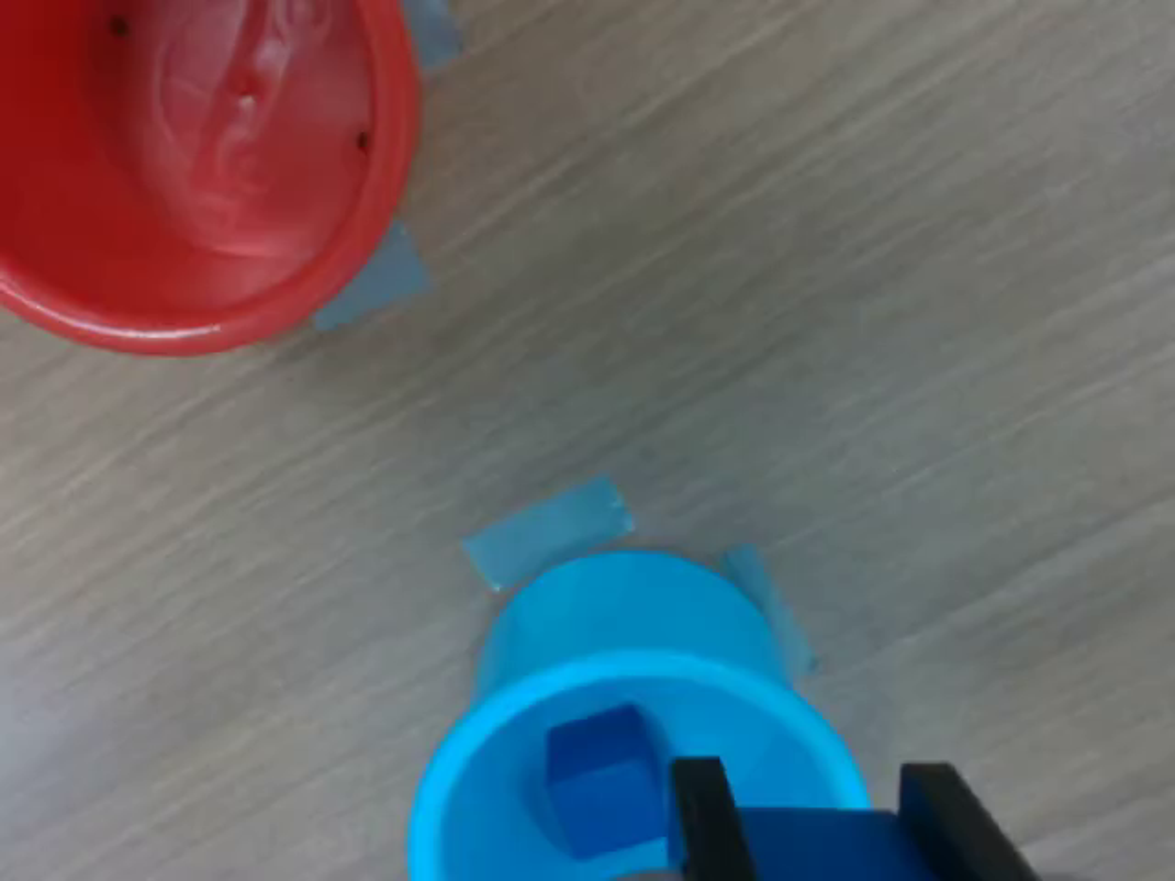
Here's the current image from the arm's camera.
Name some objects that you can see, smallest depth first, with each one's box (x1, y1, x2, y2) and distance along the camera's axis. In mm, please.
light blue cup: [408, 552, 868, 881], 236 mm
red cup: [0, 0, 420, 354], 265 mm
blue tape piece: [312, 220, 430, 332], 278 mm
blue tape piece: [463, 477, 633, 591], 299 mm
blue tape piece: [722, 545, 819, 677], 303 mm

